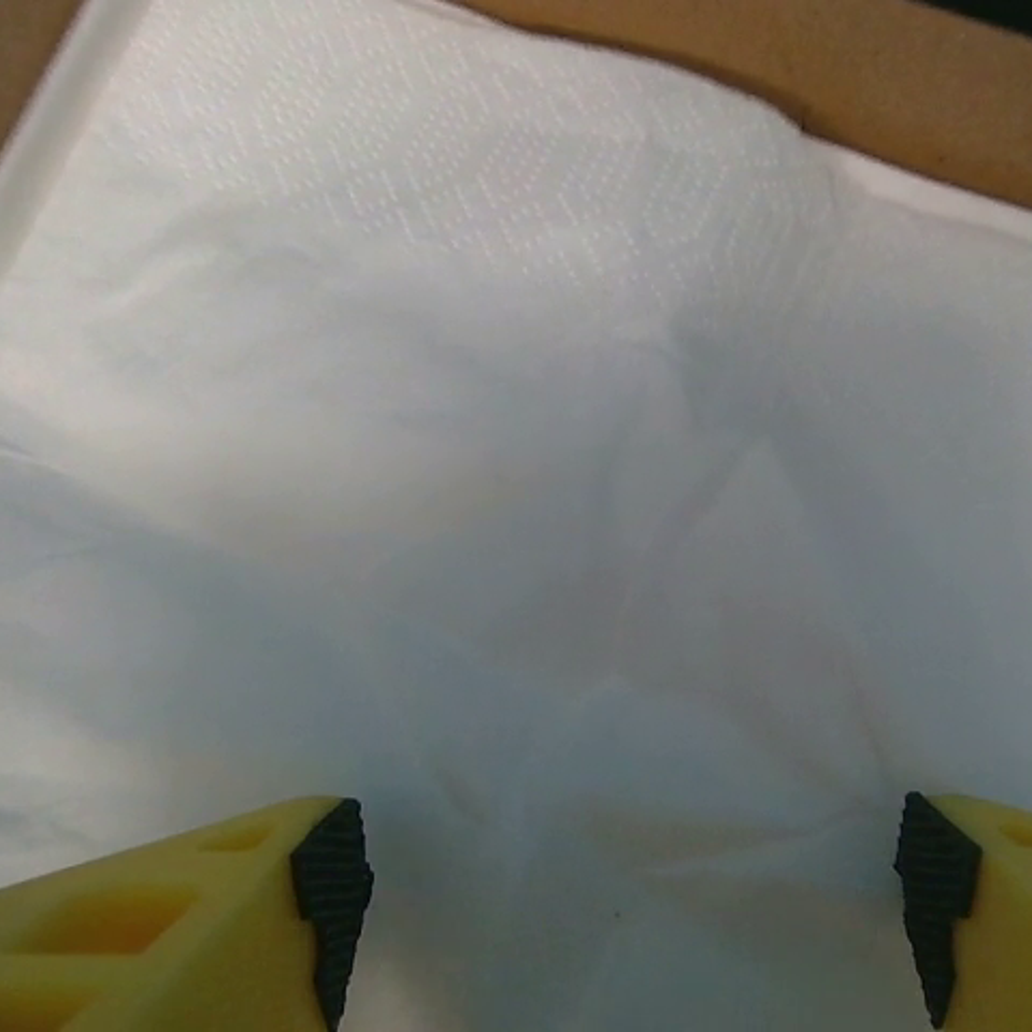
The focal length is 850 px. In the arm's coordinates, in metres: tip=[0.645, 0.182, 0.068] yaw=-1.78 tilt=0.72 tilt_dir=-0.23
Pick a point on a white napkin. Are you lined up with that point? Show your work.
White napkin: at (489, 439)
Spot straight below the gripper: (629, 835)
Error right in the image: about -0.017 m
Error up in the image: about 0.045 m
Image right, in the arm's axes = (cos(yaw), sin(yaw)) = (cos(-1.78), sin(-1.78)) = (-0.208, -0.978)
Image up, in the arm's axes = (-sin(yaw), cos(yaw)) = (0.978, -0.208)
Move = error right * image right + error up * image up = -0.017 * (-0.208, -0.978) + 0.045 * (0.978, -0.208) = (0.048, 0.007) m
Target = tip + move = (0.645, 0.182) + (0.048, 0.007) = (0.693, 0.189) m
Distance to move = sqrt(0.048^2 + 0.007^2) = 0.049 m
Lined up (within 0.02 m)? 0.049 >= 0.02, so no
